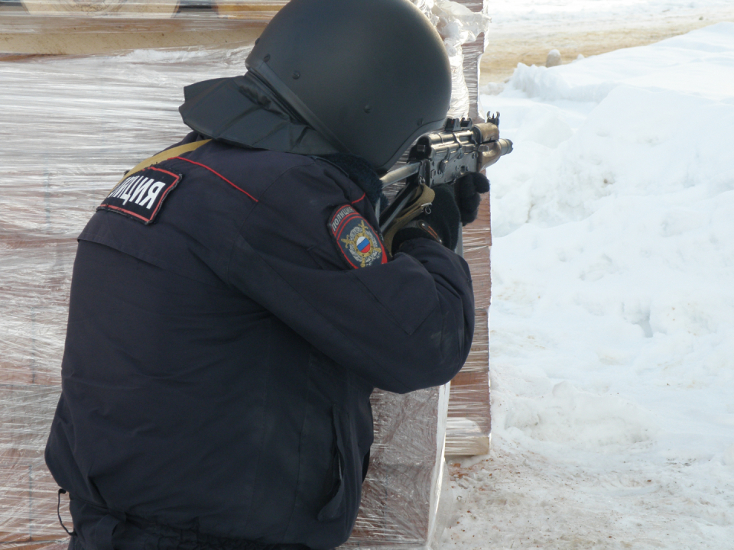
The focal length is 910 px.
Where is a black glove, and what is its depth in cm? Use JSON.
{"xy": [434, 221], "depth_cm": 132.0}
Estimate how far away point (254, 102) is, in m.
1.18
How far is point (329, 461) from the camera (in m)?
1.15
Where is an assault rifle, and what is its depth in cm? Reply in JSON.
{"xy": [445, 160], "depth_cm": 146.1}
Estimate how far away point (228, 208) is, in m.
1.05
